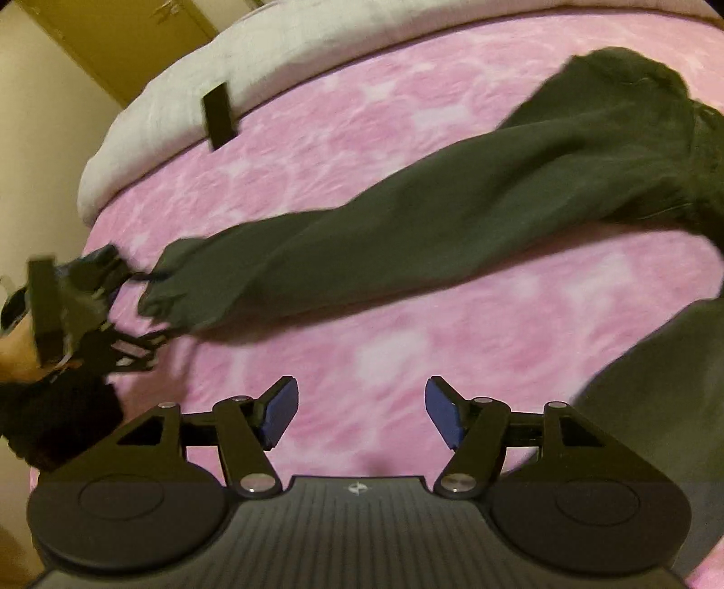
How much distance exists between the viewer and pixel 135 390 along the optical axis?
14.27 inches

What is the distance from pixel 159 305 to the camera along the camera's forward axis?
0.352 metres

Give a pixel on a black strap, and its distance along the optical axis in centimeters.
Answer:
(221, 115), 58.3 centimeters

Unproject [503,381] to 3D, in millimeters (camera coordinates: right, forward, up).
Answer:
(101, 209, -53)

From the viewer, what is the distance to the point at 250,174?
1.544 ft

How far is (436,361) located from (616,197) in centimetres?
21.5

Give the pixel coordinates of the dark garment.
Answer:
(655, 407)

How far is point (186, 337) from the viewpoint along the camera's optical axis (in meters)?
0.364

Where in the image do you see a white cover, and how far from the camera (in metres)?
(180, 104), 0.620 metres

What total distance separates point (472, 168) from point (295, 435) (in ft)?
0.909

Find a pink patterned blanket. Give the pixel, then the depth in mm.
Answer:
[362,326], 272 mm

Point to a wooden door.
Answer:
[126, 41]

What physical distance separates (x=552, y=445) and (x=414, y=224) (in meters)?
0.239

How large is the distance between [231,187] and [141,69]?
1751 mm

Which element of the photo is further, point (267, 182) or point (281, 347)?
point (267, 182)

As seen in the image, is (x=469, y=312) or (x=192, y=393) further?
(x=192, y=393)

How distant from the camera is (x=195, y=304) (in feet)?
1.079

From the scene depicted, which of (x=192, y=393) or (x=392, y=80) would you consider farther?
(x=392, y=80)

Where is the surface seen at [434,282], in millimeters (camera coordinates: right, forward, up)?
(60, 255, 18)

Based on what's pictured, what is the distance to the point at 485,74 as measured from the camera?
36.3 centimetres

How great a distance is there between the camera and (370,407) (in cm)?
23.9

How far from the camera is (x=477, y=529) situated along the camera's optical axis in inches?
1.64
